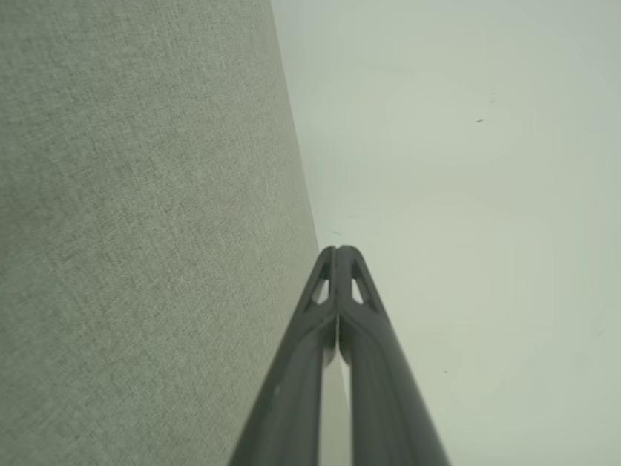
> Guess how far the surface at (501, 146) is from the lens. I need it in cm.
57.6
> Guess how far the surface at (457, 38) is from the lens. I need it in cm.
52.7
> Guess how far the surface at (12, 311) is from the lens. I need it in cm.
13.7
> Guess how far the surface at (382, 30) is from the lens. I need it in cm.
53.3
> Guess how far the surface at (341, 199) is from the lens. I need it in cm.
64.5
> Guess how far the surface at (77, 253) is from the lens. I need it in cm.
16.6
